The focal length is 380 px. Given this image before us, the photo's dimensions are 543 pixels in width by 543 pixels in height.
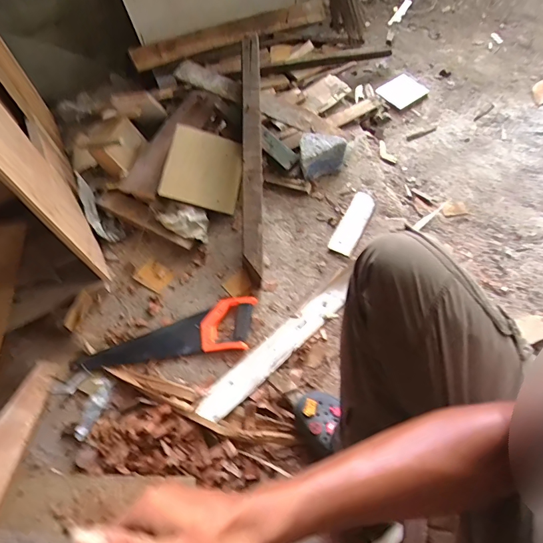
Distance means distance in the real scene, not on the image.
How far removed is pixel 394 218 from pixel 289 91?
52.5 centimetres

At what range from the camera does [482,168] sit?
1.116 metres

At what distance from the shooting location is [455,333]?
443mm

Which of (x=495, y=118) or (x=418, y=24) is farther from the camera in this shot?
(x=418, y=24)

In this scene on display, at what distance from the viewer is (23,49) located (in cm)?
119.9

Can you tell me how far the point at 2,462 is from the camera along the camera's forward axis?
36.9 centimetres

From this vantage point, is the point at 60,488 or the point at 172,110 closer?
the point at 60,488

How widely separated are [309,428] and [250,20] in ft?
3.871

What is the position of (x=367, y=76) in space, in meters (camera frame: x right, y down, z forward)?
(0.334, -0.679, 1.336)

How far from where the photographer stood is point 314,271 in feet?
3.155

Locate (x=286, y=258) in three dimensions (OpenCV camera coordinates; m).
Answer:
(0.038, -0.033, 0.983)

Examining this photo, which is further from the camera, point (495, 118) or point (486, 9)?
point (486, 9)

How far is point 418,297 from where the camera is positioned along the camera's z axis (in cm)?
45.6

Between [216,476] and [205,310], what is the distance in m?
0.356

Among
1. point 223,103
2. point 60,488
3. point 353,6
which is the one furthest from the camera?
point 353,6

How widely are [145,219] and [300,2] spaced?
891mm

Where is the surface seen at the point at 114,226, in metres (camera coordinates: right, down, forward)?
(-0.431, -0.123, 1.052)

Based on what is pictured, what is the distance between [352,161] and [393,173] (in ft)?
0.414

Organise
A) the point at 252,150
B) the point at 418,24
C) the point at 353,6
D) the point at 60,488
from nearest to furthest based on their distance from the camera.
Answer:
the point at 60,488 < the point at 252,150 < the point at 353,6 < the point at 418,24

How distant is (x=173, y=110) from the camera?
1.213 m

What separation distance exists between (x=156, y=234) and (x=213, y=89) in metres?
0.455

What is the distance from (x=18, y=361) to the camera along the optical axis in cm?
88.7

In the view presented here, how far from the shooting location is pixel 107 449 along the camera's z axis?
0.781 meters
